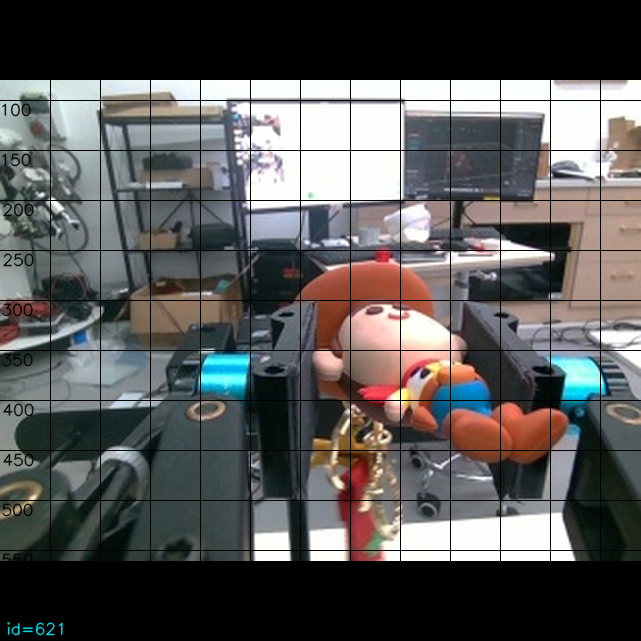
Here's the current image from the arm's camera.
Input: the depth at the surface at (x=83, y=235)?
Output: around 2.9 m
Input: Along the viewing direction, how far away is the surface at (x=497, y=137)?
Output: around 1.6 m
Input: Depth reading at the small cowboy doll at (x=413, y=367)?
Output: around 0.1 m
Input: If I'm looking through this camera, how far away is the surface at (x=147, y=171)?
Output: around 2.7 m
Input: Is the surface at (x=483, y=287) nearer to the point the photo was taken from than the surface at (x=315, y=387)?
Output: no
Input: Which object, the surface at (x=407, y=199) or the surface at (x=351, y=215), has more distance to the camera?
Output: the surface at (x=351, y=215)
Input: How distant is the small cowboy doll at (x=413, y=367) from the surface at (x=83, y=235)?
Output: around 3.3 m
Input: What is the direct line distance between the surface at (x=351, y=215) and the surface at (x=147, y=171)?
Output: around 1.3 m
